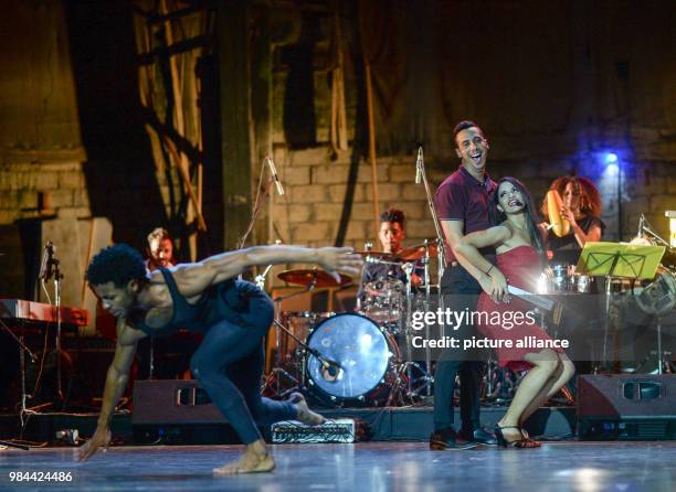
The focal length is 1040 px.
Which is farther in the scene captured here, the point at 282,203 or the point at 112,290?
the point at 282,203

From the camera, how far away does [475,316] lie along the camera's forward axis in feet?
21.3

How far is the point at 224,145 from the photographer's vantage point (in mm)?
11656

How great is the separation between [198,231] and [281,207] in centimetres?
100

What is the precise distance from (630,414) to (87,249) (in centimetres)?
696

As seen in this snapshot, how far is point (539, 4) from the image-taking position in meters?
11.7

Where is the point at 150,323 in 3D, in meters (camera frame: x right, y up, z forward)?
(-0.93, -0.39, 5.17)

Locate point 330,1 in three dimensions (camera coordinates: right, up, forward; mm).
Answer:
(-83, 2818, 12031)

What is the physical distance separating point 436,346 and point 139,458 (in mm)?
3238

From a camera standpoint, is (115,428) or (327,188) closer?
(115,428)

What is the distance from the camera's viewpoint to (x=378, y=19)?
11836 millimetres

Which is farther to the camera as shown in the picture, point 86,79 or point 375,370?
point 86,79

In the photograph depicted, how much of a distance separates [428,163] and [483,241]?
18.0 ft

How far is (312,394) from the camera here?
8758 mm

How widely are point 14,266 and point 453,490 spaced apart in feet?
29.7

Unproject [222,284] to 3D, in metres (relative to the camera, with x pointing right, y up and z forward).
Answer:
(-0.58, -0.19, 5.28)

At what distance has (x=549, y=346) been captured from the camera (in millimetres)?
6340

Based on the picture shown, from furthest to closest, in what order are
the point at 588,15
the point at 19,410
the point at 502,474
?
the point at 588,15 → the point at 19,410 → the point at 502,474

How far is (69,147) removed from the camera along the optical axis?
1248cm

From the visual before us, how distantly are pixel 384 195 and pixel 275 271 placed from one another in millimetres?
1515

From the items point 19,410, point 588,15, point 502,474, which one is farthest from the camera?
point 588,15

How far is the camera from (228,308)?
525 centimetres

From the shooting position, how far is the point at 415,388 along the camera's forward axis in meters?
9.16
